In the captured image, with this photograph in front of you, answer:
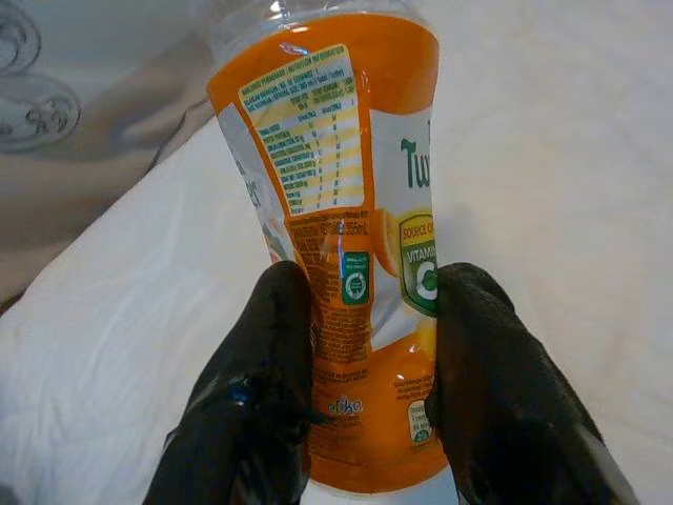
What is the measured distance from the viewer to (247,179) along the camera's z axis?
0.303 ft

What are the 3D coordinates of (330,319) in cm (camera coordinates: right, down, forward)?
(-0.1, 1.4, 8.6)

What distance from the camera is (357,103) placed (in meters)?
0.077

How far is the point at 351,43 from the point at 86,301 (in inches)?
13.24

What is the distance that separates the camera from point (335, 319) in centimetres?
8.6

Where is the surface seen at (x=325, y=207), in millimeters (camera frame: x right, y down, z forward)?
(-2, -8, 83)

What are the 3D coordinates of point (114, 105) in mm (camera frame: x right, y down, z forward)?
(-229, -149, 442)

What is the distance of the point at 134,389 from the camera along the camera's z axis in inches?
10.39

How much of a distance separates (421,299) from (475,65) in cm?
31.6

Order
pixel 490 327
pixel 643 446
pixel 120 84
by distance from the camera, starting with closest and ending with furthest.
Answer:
pixel 490 327, pixel 643 446, pixel 120 84

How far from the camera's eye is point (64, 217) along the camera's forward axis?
429 millimetres

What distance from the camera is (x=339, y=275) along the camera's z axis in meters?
0.084

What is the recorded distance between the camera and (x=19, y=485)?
270 mm

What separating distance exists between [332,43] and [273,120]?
1.7 centimetres

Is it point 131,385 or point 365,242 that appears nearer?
point 365,242

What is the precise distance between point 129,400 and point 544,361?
0.260 m

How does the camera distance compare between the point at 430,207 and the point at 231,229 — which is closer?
the point at 430,207

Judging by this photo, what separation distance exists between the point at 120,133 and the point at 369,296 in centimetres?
45.5

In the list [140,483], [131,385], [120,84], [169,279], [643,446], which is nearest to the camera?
[643,446]

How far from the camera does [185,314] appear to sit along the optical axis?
0.933 feet

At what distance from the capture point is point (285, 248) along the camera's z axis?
92mm

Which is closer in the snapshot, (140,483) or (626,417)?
(626,417)
